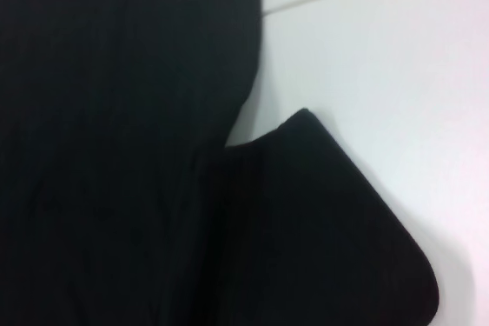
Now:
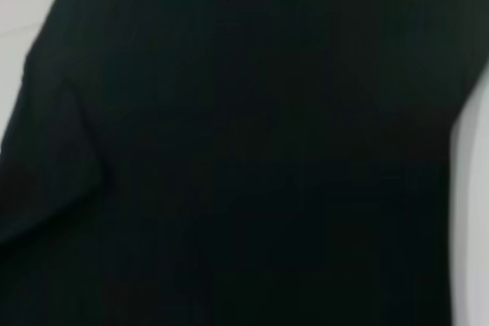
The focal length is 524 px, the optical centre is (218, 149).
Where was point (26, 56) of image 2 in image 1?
out of view
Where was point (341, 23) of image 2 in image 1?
[112, 155]
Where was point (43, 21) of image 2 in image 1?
out of view
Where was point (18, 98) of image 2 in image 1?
out of view
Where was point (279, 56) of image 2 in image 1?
[51, 190]
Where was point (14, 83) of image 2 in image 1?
out of view
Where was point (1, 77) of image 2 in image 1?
out of view
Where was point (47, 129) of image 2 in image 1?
out of view
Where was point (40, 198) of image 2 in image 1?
out of view
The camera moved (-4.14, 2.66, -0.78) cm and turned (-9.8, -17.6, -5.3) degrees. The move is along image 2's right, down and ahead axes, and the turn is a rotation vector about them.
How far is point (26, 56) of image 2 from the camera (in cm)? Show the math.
Match in image 1: out of view, so can't triangulate
Depth by eye ≈ 63.7 cm
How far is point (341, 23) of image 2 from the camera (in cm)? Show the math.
Match in image 1: (112, 155)
Lens distortion: small
Corrected for the turn = (112, 155) rotated by (9.8, 17.6, 5.3) degrees = (279, 62)
Parallax in x = 279 - 341 = -62 px
Pixels from centre = 279 - 218 = 61 px
Depth = (focal length × move right - pixels from centre × move ahead) / parallax = (524 × (-4.14) - 61 × (-0.78)) / (-62) = (-2169.36 - (-47.58)) / (-62) = -2121.78 / (-62) = 34.2 cm
